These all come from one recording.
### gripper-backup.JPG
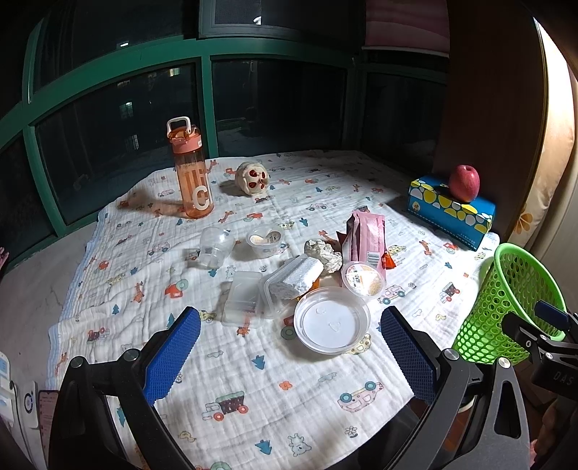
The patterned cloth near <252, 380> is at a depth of 0.223 m.
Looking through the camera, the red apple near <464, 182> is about 0.357 m away.
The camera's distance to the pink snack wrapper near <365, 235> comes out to 0.342 m.
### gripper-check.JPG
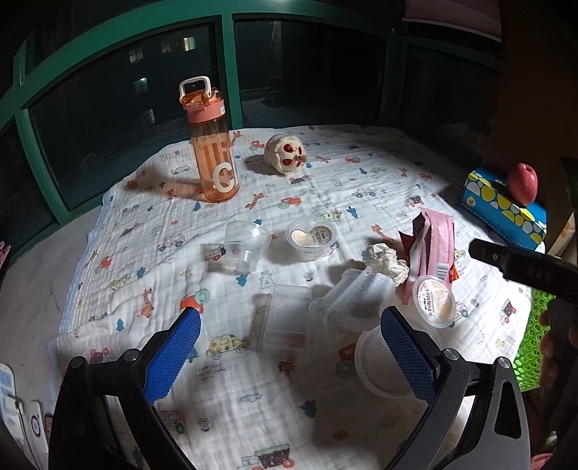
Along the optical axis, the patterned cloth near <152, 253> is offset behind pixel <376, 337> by 0.112 m.
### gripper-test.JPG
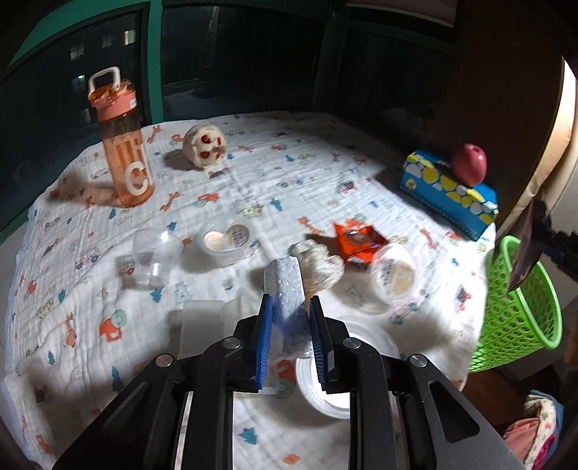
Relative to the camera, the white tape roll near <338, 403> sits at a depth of 0.154 m.
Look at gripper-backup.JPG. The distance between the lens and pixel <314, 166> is 0.753 m.
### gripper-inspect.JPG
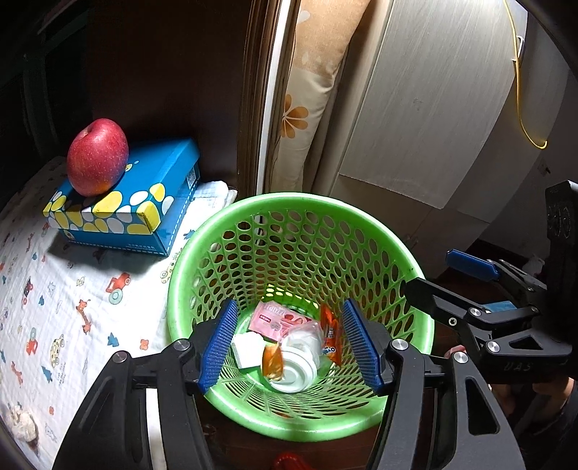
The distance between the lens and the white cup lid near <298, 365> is 0.307 m.
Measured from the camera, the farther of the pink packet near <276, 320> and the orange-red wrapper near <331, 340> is the pink packet.
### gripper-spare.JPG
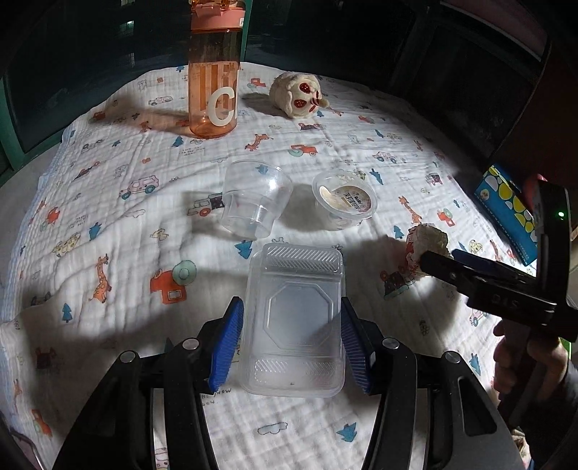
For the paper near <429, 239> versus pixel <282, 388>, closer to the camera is pixel <282, 388>.
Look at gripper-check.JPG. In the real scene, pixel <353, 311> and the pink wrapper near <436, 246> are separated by 0.155 m, point to point.
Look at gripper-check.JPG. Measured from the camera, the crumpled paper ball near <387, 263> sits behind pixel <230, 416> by 0.063 m.
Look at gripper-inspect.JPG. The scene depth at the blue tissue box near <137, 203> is 0.184 m.
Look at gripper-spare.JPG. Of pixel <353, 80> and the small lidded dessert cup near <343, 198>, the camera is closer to the small lidded dessert cup near <343, 198>.
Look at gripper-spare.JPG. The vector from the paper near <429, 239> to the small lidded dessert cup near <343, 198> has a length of 0.096 m.
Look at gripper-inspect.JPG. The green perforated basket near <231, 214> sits 0.240 m from the camera.
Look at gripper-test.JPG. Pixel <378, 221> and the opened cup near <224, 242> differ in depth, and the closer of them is the opened cup near <224, 242>.
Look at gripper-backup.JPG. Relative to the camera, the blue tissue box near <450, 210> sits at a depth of 0.400 m.
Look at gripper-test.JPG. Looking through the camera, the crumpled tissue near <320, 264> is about 0.210 m away.
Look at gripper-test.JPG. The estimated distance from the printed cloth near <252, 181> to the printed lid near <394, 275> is 0.280 m.
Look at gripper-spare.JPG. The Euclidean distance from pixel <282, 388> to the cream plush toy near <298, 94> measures 0.379 m.
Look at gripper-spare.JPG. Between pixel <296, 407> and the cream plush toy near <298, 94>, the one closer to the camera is pixel <296, 407>.
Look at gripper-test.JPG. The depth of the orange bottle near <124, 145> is 0.241 m.
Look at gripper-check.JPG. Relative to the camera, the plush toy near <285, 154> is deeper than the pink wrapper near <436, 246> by 0.187 m.
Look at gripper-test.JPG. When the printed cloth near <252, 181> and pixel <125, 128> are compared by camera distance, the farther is the printed cloth near <252, 181>.
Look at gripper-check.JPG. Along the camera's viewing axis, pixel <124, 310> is 0.246 m out.
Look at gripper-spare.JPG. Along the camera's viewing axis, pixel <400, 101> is 0.562 m out.
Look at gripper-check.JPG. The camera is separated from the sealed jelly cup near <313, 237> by 0.312 m.
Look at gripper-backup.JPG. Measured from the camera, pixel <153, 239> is 0.432 m away.
